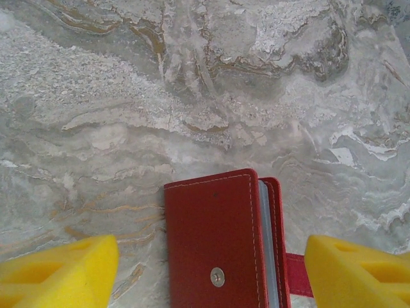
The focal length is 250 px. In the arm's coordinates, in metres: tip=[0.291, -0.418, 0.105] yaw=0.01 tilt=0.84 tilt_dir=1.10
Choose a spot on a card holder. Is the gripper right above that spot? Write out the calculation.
Card holder: at (215, 237)
Going straight down, the gripper lands at: (153, 238)
Offset right in the image ≈ 0.020 m
Offset up in the image ≈ 0.003 m
Image right, in the arm's axes = (cos(yaw), sin(yaw)) = (cos(0.01), sin(0.01)) = (1.000, 0.010)
Image up, in the arm's axes = (-sin(yaw), cos(yaw)) = (-0.010, 1.000)
Move = offset right * image right + offset up * image up = 0.020 * (1.000, 0.010) + 0.003 * (-0.010, 1.000) = (0.020, 0.003) m
Target = tip + move = (0.291, -0.418) + (0.020, 0.003) = (0.311, -0.415) m
Length of the move = sqrt(0.020^2 + 0.003^2) = 0.02022 m
Lined up (within 0.02 m)? 0.02022 >= 0.02, so no
